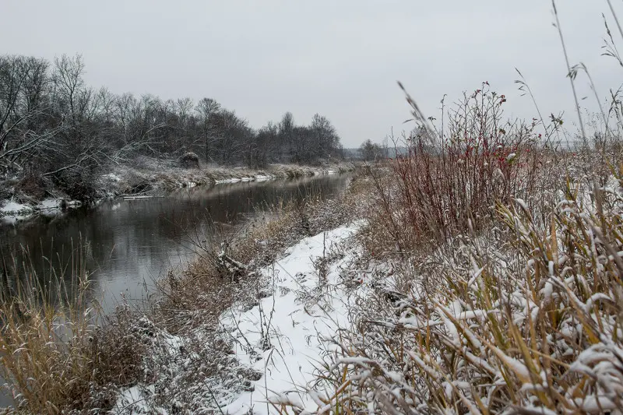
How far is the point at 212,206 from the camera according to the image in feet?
51.6

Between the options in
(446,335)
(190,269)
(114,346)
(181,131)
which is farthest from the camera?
(181,131)

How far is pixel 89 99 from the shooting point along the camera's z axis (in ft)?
96.8

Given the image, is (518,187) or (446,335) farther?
(518,187)

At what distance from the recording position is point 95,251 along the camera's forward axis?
911cm

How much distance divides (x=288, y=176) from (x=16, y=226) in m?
32.4

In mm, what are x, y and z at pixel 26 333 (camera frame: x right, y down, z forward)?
(-2703, 1195, 3193)

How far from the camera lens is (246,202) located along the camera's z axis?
661 inches

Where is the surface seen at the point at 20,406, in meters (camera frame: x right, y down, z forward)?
(-2.42, 1.66, 2.80)

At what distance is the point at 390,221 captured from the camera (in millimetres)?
4125

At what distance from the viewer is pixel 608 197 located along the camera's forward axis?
2137 millimetres

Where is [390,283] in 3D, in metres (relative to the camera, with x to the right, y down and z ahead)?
(0.68, 0.65, 2.89)

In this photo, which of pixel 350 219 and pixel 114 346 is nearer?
pixel 114 346

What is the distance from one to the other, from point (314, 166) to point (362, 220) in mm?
51694

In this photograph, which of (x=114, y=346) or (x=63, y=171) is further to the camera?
(x=63, y=171)

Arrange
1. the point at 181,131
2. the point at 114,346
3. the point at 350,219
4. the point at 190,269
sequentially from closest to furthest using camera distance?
1. the point at 114,346
2. the point at 190,269
3. the point at 350,219
4. the point at 181,131

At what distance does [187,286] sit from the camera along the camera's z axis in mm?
5578

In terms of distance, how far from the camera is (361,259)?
14.9 ft

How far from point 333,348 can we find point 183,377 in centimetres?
136

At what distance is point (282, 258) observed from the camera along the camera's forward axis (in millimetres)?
6605

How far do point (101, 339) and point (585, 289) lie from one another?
13.3ft

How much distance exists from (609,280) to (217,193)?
74.9 feet

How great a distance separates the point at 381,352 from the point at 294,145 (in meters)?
64.2
